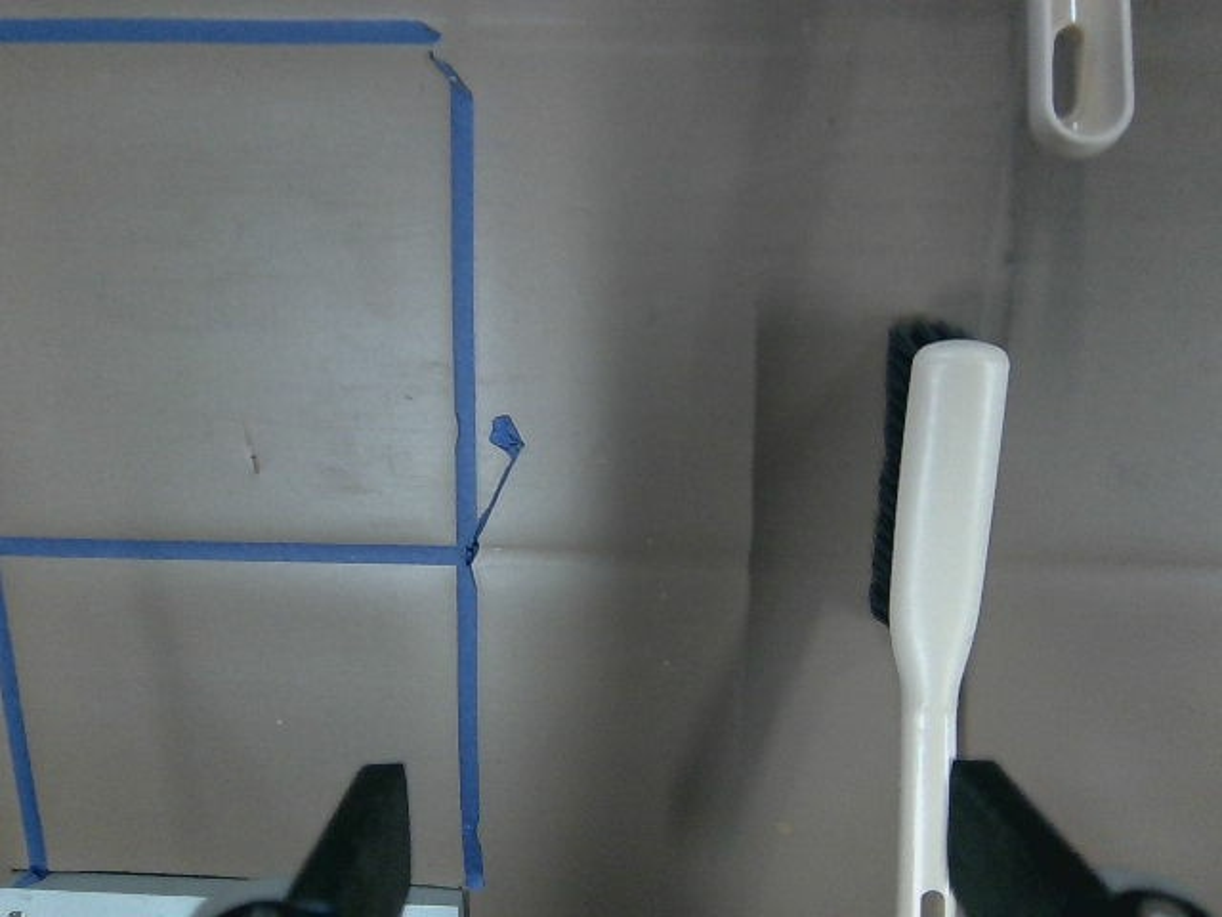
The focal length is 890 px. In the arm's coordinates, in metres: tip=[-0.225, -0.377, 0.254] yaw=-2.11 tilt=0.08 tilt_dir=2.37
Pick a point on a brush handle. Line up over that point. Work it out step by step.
Brush handle: pixel (957, 390)
Where the gripper would land: (655, 472)
Gap right in the picture ≈ 0.120 m
Gap up in the picture ≈ 0.044 m
Picture right, in the arm's axes = (cos(yaw), sin(yaw)) = (cos(-2.11), sin(-2.11)) = (-0.513, -0.858)
Picture up, in the arm's axes = (-sin(yaw), cos(yaw)) = (0.858, -0.513)
Move = gap right × picture right + gap up × picture up = 0.120 × (-0.513, -0.858) + 0.044 × (0.858, -0.513) = (-0.024, -0.126) m
Goal = tip + move = (-0.225, -0.377) + (-0.024, -0.126) = (-0.249, -0.503) m
Length of the move = √((-0.024)² + (-0.126)²) = 0.128 m
Lined up before moving (within 0.02 m)? 0.128 ≥ 0.02, so no
